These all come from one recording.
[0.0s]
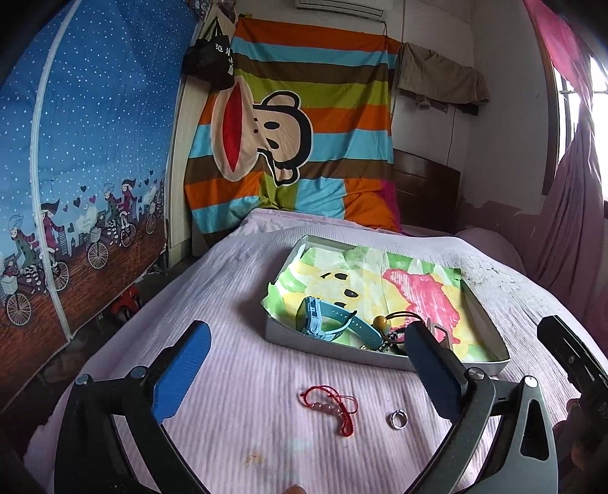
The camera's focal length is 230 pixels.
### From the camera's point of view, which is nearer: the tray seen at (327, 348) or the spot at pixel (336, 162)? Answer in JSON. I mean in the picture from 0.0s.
{"estimate": "tray seen at (327, 348)"}

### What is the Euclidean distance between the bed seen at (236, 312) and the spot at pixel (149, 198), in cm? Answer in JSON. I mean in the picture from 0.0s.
{"estimate_cm": 84.7}

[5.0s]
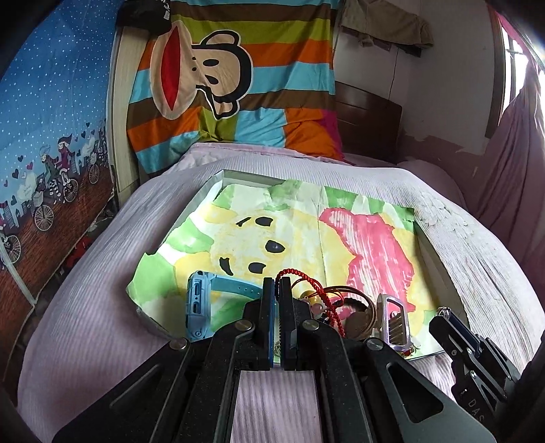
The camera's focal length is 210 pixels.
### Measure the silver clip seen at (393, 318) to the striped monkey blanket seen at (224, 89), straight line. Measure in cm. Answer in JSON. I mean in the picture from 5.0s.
{"estimate_cm": 134.7}

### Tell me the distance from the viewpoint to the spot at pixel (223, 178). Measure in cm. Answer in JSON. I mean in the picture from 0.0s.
{"estimate_cm": 117.2}

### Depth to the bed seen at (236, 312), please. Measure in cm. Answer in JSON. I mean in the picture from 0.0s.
{"estimate_cm": 25.6}

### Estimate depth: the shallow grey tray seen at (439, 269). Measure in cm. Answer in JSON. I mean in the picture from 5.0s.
{"estimate_cm": 23.6}

